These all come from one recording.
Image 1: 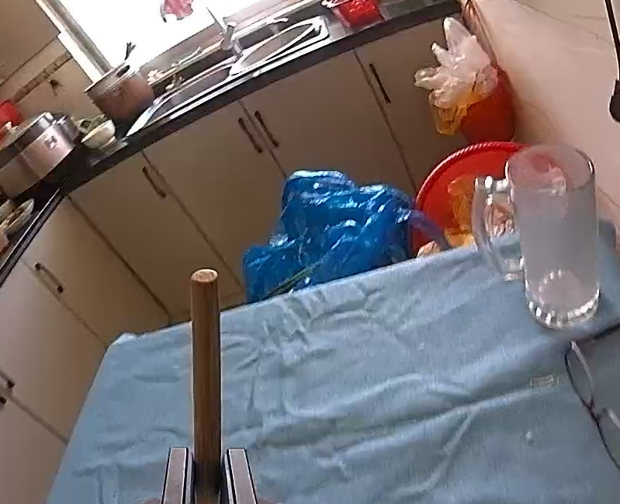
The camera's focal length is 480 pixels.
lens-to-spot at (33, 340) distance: 1.20 metres
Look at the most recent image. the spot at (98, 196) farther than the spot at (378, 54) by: 0.30 metres
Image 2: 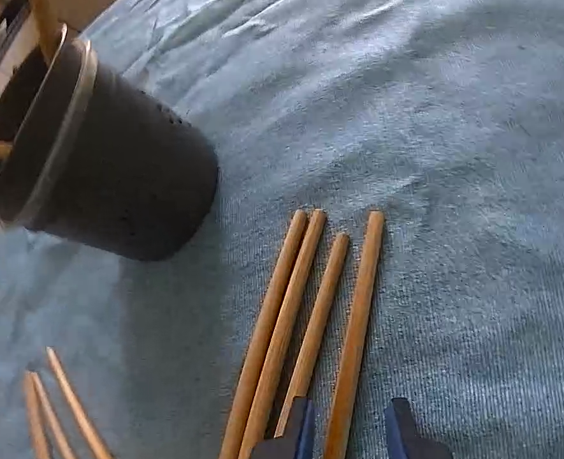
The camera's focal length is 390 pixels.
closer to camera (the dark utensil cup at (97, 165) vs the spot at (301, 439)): The spot at (301, 439)
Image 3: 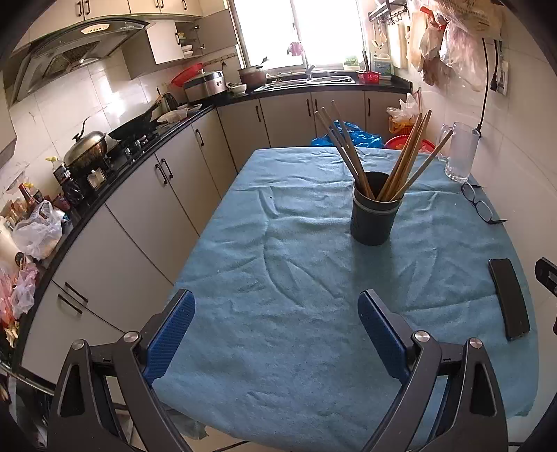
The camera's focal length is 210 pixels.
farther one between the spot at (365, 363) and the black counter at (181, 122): The black counter at (181, 122)
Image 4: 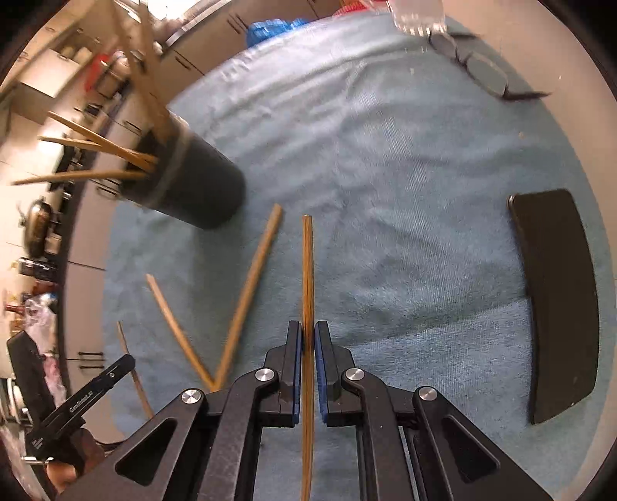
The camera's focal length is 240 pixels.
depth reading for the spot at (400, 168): 0.16 metres
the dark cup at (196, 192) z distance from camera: 0.18 metres
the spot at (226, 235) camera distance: 0.21 metres
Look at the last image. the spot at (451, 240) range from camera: 0.13 metres
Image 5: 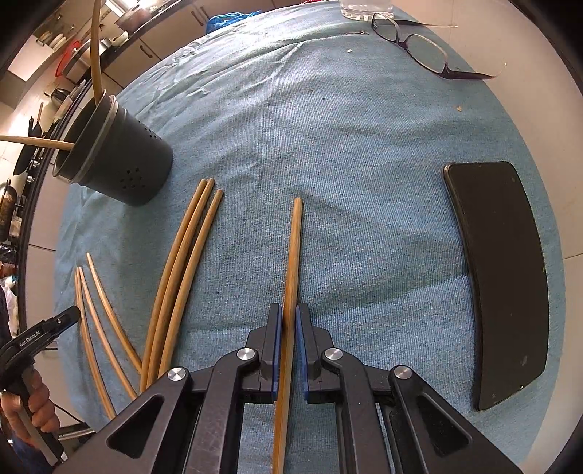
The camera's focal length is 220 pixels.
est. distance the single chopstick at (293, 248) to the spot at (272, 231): 0.02 metres
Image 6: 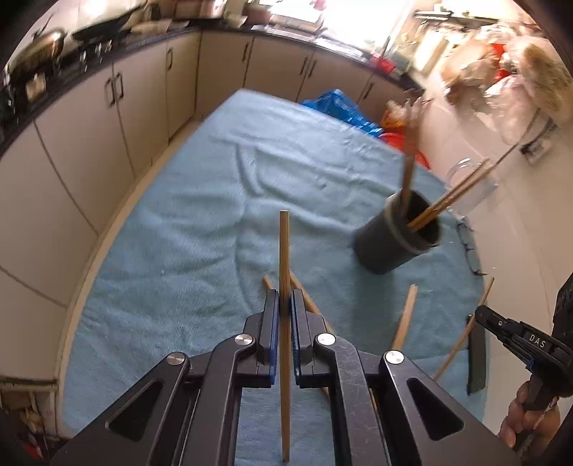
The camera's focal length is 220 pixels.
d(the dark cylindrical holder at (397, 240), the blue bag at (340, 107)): 0.73 metres
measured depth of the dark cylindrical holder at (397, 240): 0.22 metres
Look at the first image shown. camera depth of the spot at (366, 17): 1.28 metres
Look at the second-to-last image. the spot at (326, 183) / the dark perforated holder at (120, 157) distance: 0.16 metres
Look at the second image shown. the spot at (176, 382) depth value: 0.17 metres
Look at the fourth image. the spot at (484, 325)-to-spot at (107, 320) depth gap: 0.20 metres
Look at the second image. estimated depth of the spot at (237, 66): 0.22 metres
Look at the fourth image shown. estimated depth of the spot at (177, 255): 0.24 metres
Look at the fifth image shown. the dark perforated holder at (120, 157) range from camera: 0.13 metres
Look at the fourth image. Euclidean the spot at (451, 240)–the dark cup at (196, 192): 0.20 metres
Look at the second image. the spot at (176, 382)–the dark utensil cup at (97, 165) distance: 0.10 metres
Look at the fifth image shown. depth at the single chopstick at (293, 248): 0.13 metres
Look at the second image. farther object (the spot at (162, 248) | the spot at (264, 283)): The spot at (162, 248)
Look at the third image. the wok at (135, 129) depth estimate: 0.97 metres
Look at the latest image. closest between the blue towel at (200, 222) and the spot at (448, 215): The blue towel at (200, 222)
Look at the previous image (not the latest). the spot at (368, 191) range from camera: 0.13 metres
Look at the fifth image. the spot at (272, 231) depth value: 0.14 metres
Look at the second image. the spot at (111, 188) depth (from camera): 0.14 metres
